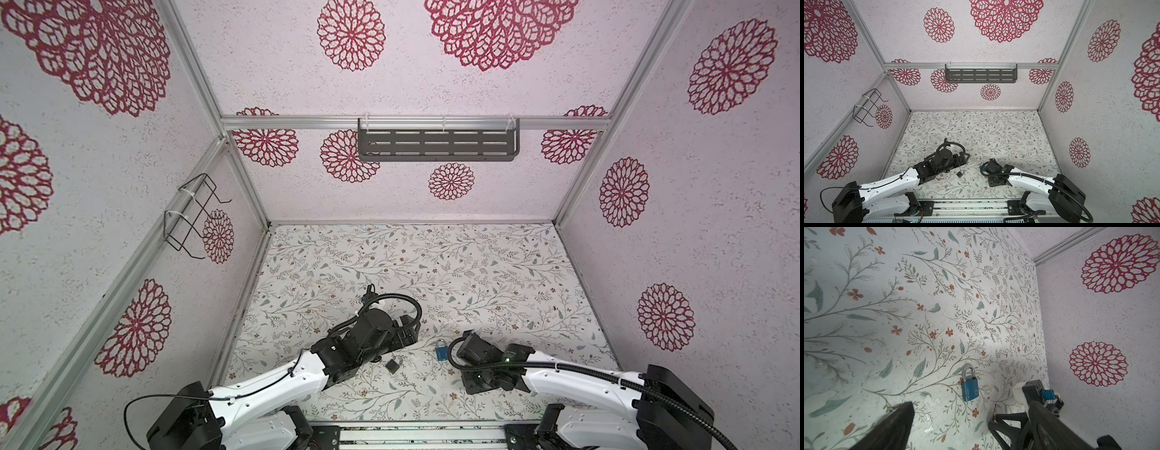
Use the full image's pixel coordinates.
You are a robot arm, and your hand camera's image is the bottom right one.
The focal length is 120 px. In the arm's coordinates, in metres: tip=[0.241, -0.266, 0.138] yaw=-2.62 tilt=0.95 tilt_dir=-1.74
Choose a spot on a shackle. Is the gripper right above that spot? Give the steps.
Shackle: pixel (964, 372)
Where the gripper would land: (911, 387)
Offset right in the picture ≈ 0.096 m
Offset up in the picture ≈ 0.017 m
Picture right, in the arm's axes = (cos(yaw), sin(yaw)) = (cos(-2.62), sin(-2.62)) = (-0.867, -0.498)
Picture up, in the arm's axes = (-sin(yaw), cos(yaw)) = (0.498, -0.867)
Move = offset right * picture right + offset up * picture up = 0.096 * (-0.867, -0.498) + 0.017 * (0.498, -0.867) = (-0.075, -0.063) m
New position = tip + move = (0.241, -0.266) + (-0.075, -0.063) = (0.166, -0.329) m
Distance to move = sqrt((-0.075)^2 + (-0.063)^2) = 0.098 m
Lined up (within 0.02 m)? 0.098 >= 0.02, so no
